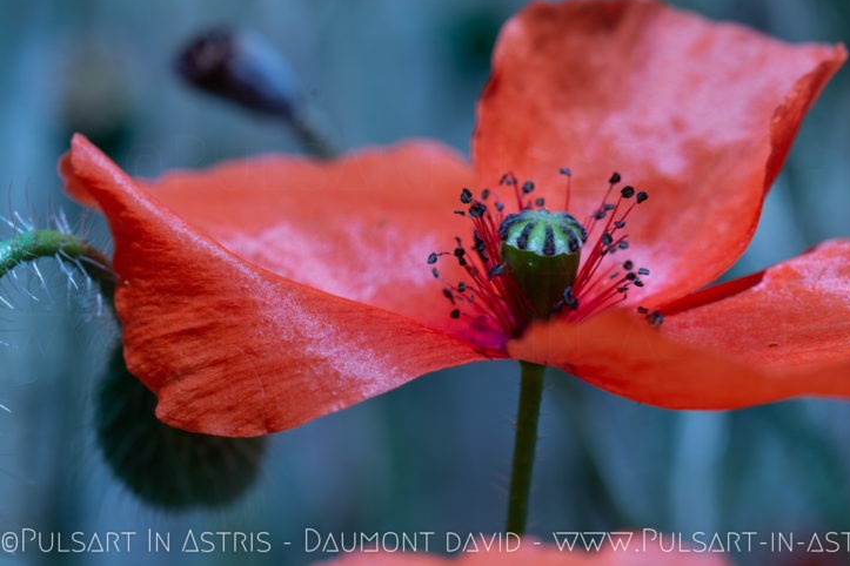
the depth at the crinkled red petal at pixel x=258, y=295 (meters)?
0.143 m

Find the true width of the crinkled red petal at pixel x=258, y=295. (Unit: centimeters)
2.9 cm

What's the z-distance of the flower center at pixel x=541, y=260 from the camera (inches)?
6.0 in

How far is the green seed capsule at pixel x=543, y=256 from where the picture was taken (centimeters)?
15.3 cm

